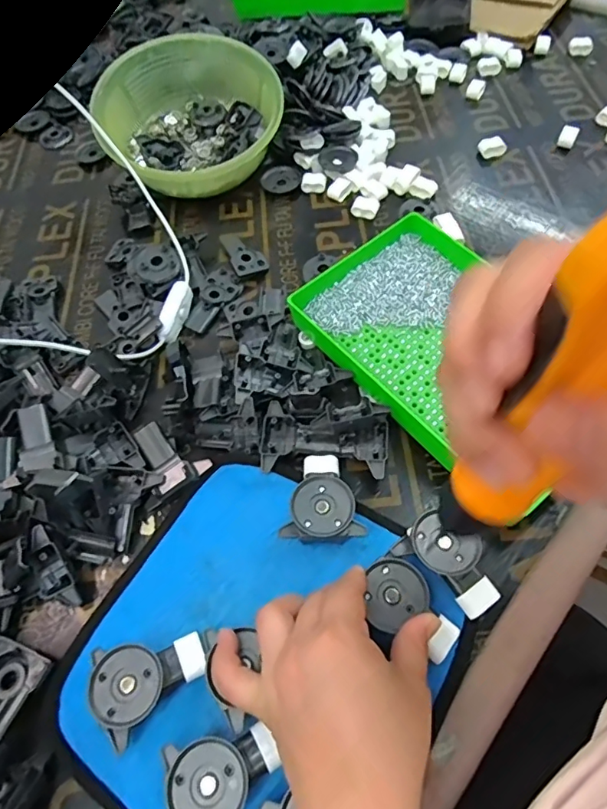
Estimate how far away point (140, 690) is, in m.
0.298
